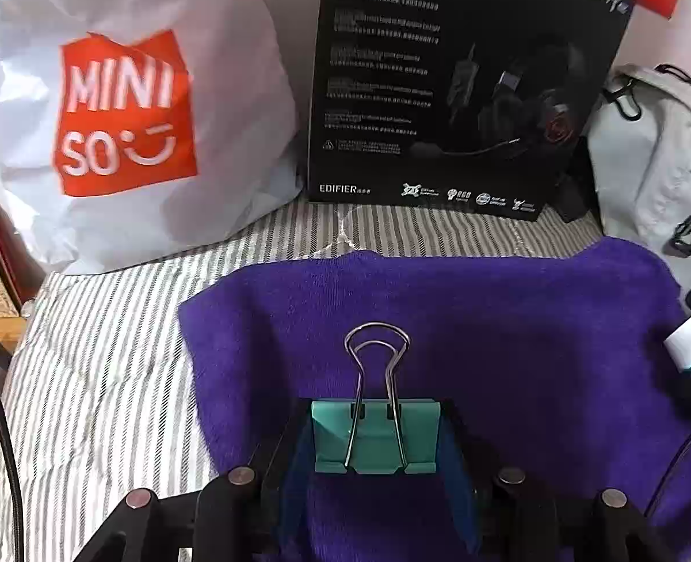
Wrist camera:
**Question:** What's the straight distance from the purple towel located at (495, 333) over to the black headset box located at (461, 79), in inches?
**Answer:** It comes to 6.6 in.

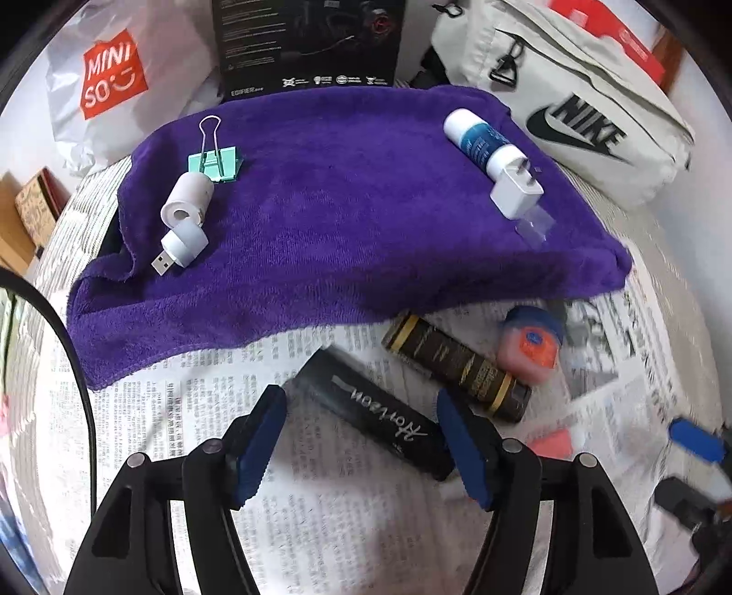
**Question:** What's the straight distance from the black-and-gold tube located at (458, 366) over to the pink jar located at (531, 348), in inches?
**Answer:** It comes to 1.5 in.

